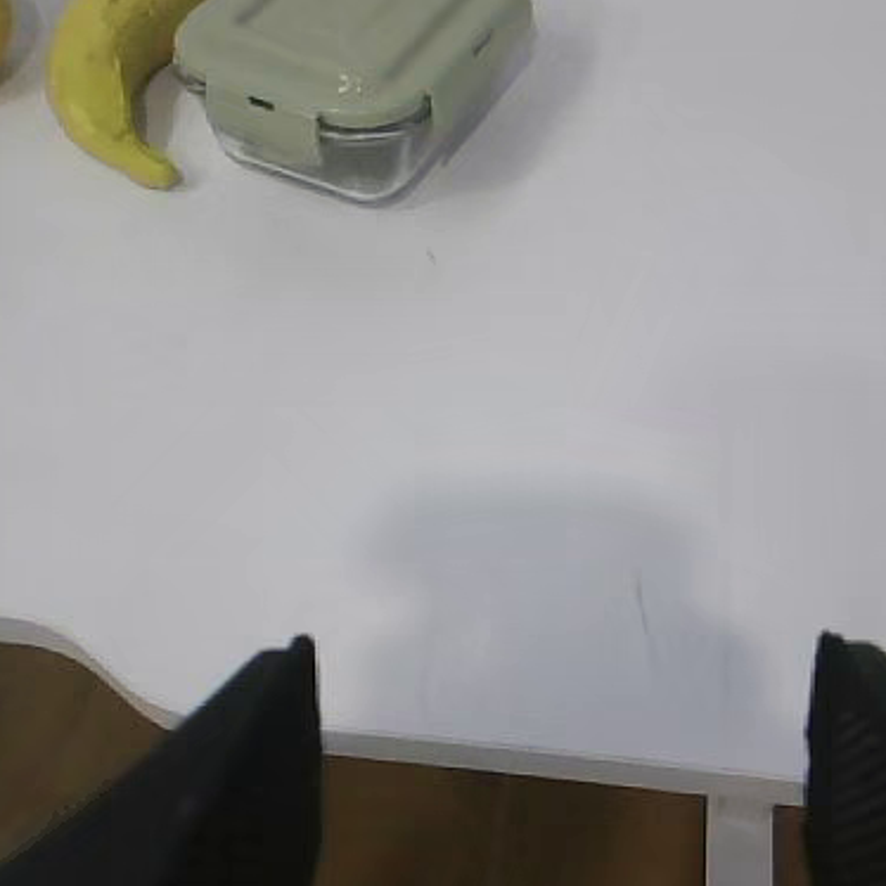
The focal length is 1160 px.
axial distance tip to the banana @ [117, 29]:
406 mm
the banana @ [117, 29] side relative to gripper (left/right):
Left
